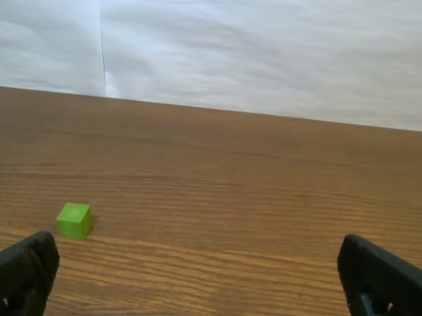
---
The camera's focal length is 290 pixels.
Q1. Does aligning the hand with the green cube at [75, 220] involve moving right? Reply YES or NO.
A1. NO

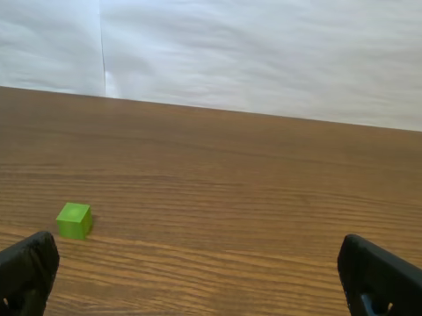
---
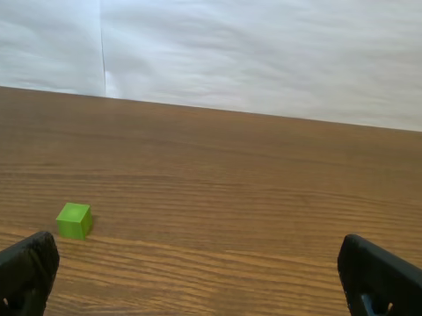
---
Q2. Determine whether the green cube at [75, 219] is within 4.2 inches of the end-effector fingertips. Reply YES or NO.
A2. NO

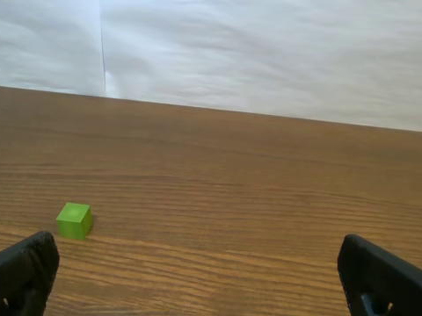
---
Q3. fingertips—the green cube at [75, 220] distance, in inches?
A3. 9.2 inches

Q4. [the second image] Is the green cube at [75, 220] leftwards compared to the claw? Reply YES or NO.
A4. YES

